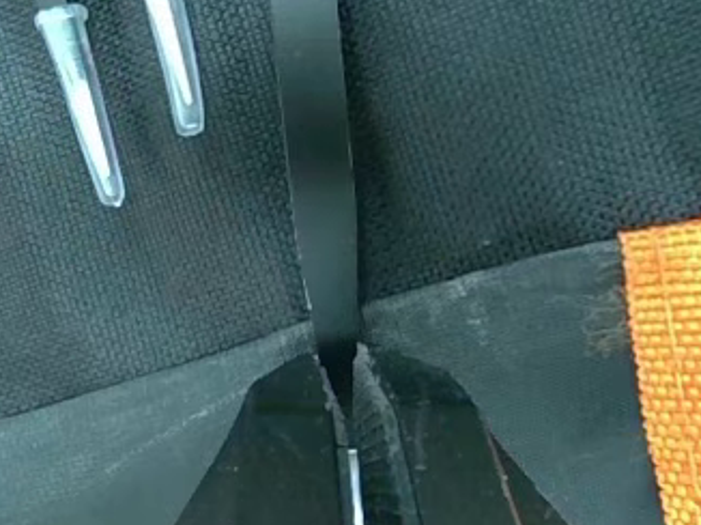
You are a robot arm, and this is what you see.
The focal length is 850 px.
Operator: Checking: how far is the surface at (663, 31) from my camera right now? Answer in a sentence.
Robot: The distance between the lens and the surface at (663, 31) is 0.098 meters.
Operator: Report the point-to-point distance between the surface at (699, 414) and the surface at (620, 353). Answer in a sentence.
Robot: Measured in 3D, the distance from the surface at (699, 414) to the surface at (620, 353) is 0.011 meters.
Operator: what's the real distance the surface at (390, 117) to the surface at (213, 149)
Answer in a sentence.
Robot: The distance separating the surface at (390, 117) and the surface at (213, 149) is roughly 0.023 meters.
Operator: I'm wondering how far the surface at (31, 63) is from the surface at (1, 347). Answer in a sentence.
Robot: The Euclidean distance from the surface at (1, 347) to the surface at (31, 63) measures 0.041 meters.
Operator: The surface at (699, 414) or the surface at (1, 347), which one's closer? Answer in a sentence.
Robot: Of the surface at (699, 414) and the surface at (1, 347), the one nearer the lens is the surface at (699, 414).
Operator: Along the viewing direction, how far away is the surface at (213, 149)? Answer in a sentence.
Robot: The z-distance from the camera to the surface at (213, 149) is 0.108 meters.
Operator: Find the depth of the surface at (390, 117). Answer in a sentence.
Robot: In this image, the depth of the surface at (390, 117) is roughly 0.104 meters.
